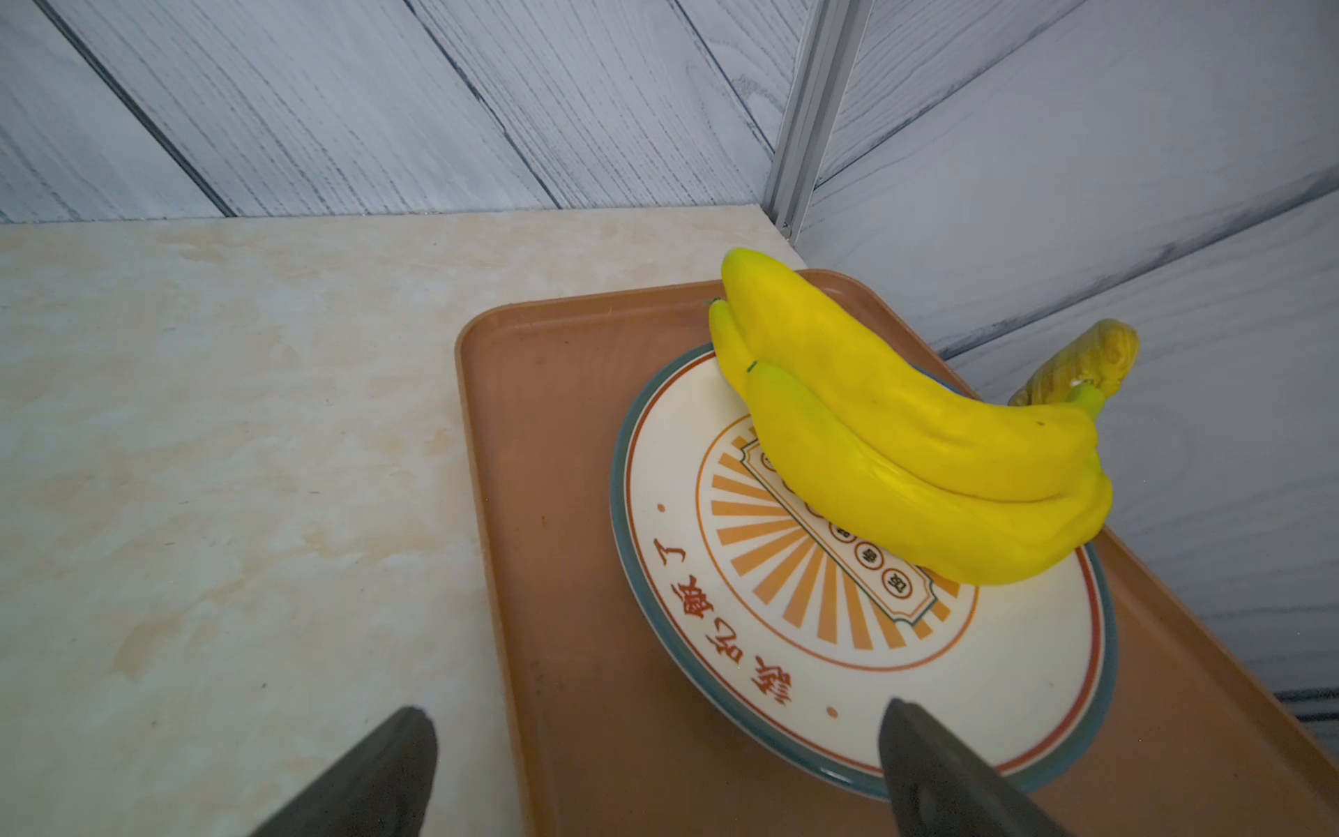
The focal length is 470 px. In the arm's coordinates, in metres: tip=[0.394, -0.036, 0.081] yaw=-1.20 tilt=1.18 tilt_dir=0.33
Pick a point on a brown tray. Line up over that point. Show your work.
Brown tray: at (634, 759)
Where the gripper would land: (642, 761)
Error right in the picture ≈ -0.002 m
Error up in the picture ≈ 0.001 m
Picture right, in the arm's axes = (cos(yaw), sin(yaw)) = (cos(-1.20), sin(-1.20)) = (0.362, -0.932)
Picture up, in the arm's axes = (-sin(yaw), cos(yaw)) = (0.932, 0.362)
Move = error right × picture right + error up × picture up = -0.002 × (0.362, -0.932) + 0.001 × (0.932, 0.362) = (0.000, 0.002) m
Goal = tip + move = (0.394, -0.036) + (0.000, 0.002) = (0.394, -0.034) m
Length of the move = √(0.000² + 0.002²) = 0.002 m
Lined up before the move (within 0.02 m)? 0.002 < 0.02, so yes
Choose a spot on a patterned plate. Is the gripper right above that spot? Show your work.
Patterned plate: at (797, 620)
Where the gripper would land: (642, 761)
Error right in the picture ≈ 0.054 m
Error up in the picture ≈ 0.040 m
Picture right, in the arm's axes = (cos(yaw), sin(yaw)) = (cos(-1.20), sin(-1.20)) = (0.362, -0.932)
Picture up, in the arm's axes = (-sin(yaw), cos(yaw)) = (0.932, 0.362)
Move = error right × picture right + error up × picture up = 0.054 × (0.362, -0.932) + 0.040 × (0.932, 0.362) = (0.057, -0.036) m
Goal = tip + move = (0.394, -0.036) + (0.057, -0.036) = (0.451, -0.072) m
Length of the move = √(0.057² + (-0.036)²) = 0.067 m
Lined up (within 0.02 m)? 0.067 ≥ 0.02, so no
